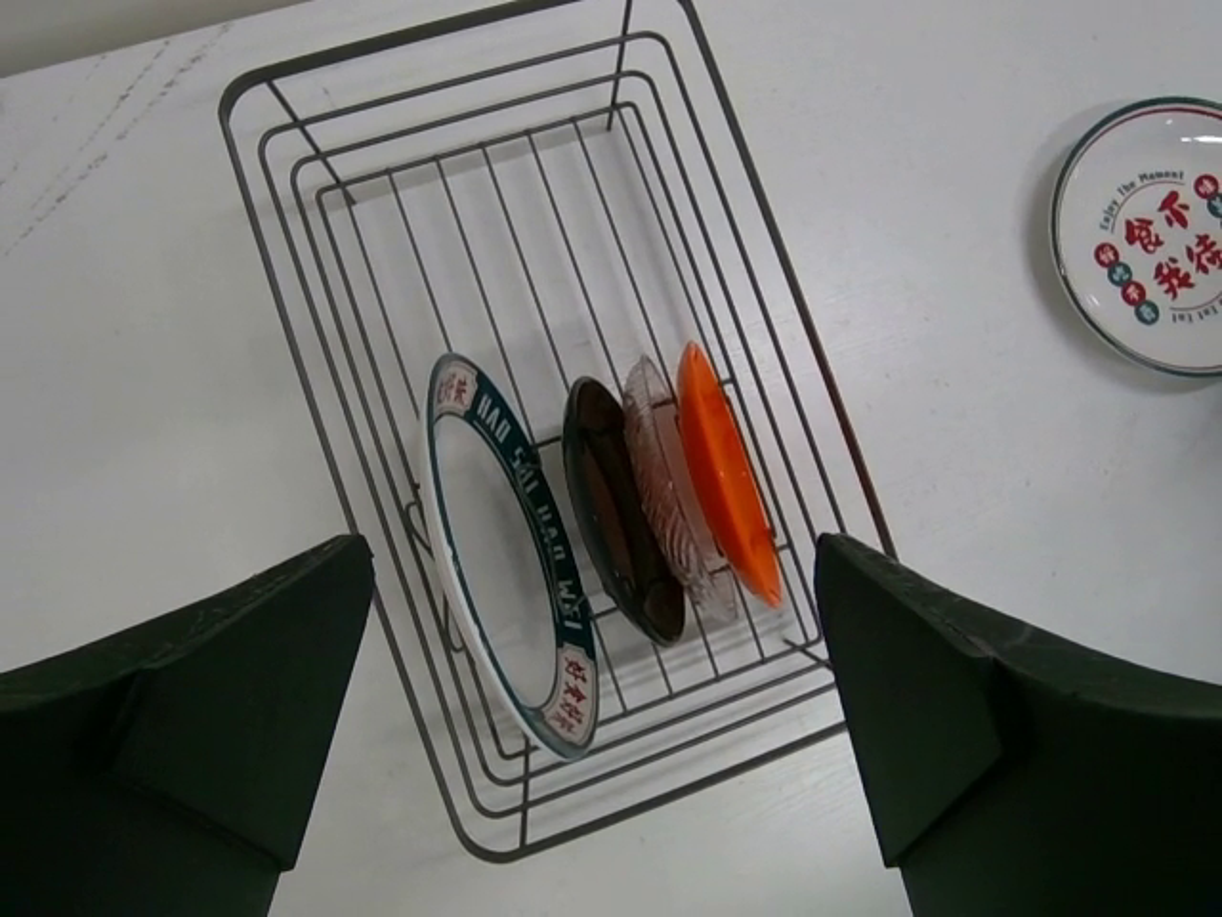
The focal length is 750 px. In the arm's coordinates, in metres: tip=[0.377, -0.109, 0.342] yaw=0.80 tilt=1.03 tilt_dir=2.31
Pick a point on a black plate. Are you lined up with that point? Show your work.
Black plate: pixel (613, 524)
Where the gripper would land if lowered straight down: (560, 564)
Gap right in the picture ≈ 0.024 m
Gap up in the picture ≈ 0.017 m
Picture right, in the arm's axes = (cos(yaw), sin(yaw)) = (cos(0.80), sin(0.80)) = (0.697, 0.717)
Picture up, in the arm's axes = (-sin(yaw), cos(yaw)) = (-0.717, 0.697)
Move = gap right * picture right + gap up * picture up = 0.024 * (0.697, 0.717) + 0.017 * (-0.717, 0.697) = (0.005, 0.029) m
Target = tip + move = (0.377, -0.109) + (0.005, 0.029) = (0.382, -0.080) m
Distance to move = sqrt(0.005^2 + 0.029^2) = 0.029 m
Lined up (within 0.02 m)? 0.029 >= 0.02, so no
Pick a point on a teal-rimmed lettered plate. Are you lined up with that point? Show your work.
Teal-rimmed lettered plate: pixel (503, 553)
Where the gripper would land if lowered straight down: (560, 564)
Gap right in the picture ≈ -0.035 m
Gap up in the picture ≈ 0.007 m
Picture right, in the arm's axes = (cos(yaw), sin(yaw)) = (cos(0.80), sin(0.80)) = (0.697, 0.717)
Picture up, in the arm's axes = (-sin(yaw), cos(yaw)) = (-0.717, 0.697)
Move = gap right * picture right + gap up * picture up = -0.035 * (0.697, 0.717) + 0.007 * (-0.717, 0.697) = (-0.029, -0.020) m
Target = tip + move = (0.377, -0.109) + (-0.029, -0.020) = (0.348, -0.129) m
Distance to move = sqrt((-0.029)^2 + (-0.020)^2) = 0.035 m
Lined up (within 0.02 m)? 0.035 >= 0.02, so no
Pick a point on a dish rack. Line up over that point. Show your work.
Dish rack: pixel (516, 186)
Where the gripper would land if lowered straight down: (560, 564)
Gap right in the picture ≈ -0.028 m
Gap up in the picture ≈ 0.244 m
Picture right, in the arm's axes = (cos(yaw), sin(yaw)) = (cos(0.80), sin(0.80)) = (0.697, 0.717)
Picture up, in the arm's axes = (-sin(yaw), cos(yaw)) = (-0.717, 0.697)
Move = gap right * picture right + gap up * picture up = -0.028 * (0.697, 0.717) + 0.244 * (-0.717, 0.697) = (-0.194, 0.150) m
Target = tip + move = (0.377, -0.109) + (-0.194, 0.150) = (0.183, 0.041) m
Distance to move = sqrt((-0.194)^2 + 0.150^2) = 0.245 m
Lined up before moving (within 0.02 m)? 0.245 >= 0.02, so no
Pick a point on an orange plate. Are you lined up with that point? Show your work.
Orange plate: pixel (715, 449)
Where the gripper would land if lowered straight down: (560, 564)
Gap right in the picture ≈ 0.072 m
Gap up in the picture ≈ 0.052 m
Picture right, in the arm's axes = (cos(yaw), sin(yaw)) = (cos(0.80), sin(0.80)) = (0.697, 0.717)
Picture up, in the arm's axes = (-sin(yaw), cos(yaw)) = (-0.717, 0.697)
Move = gap right * picture right + gap up * picture up = 0.072 * (0.697, 0.717) + 0.052 * (-0.717, 0.697) = (0.013, 0.088) m
Target = tip + move = (0.377, -0.109) + (0.013, 0.088) = (0.390, -0.021) m
Distance to move = sqrt(0.013^2 + 0.088^2) = 0.089 m
Lined up (within 0.02 m)? 0.089 >= 0.02, so no
